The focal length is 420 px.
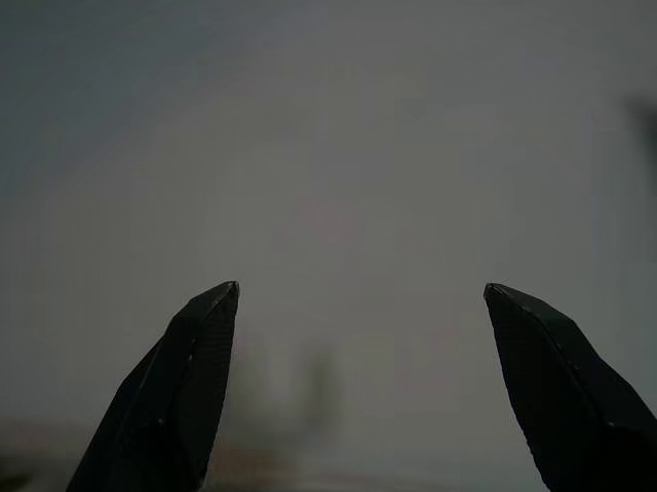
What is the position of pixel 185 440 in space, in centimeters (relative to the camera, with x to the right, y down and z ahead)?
(-2.4, 3.5, 7.0)

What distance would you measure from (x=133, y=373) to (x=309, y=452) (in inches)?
7.39

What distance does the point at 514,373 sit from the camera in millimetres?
93

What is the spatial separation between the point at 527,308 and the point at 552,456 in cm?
2.9

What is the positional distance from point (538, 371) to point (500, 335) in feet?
0.07

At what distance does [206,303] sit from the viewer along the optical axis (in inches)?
3.68

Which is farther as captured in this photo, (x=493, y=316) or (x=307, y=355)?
(x=307, y=355)

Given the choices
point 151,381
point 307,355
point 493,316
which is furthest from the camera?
point 307,355

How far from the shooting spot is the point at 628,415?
0.06 m

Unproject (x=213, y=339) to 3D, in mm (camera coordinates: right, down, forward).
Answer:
(-25, 22, 88)

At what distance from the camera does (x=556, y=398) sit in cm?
7.5

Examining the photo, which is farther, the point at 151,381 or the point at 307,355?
the point at 307,355

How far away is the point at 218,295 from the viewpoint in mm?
99

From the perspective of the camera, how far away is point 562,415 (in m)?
0.07

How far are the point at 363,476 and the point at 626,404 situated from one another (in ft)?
0.62

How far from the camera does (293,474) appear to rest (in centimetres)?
22.9

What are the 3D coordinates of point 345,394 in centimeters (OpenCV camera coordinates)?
(1.0, 9.4, 24.7)

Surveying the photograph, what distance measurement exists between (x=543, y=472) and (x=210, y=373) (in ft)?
0.22

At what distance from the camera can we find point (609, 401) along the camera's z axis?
0.07m

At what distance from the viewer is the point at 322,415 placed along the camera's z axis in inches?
9.56

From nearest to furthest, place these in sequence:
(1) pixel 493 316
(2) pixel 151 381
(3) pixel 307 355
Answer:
1. (2) pixel 151 381
2. (1) pixel 493 316
3. (3) pixel 307 355
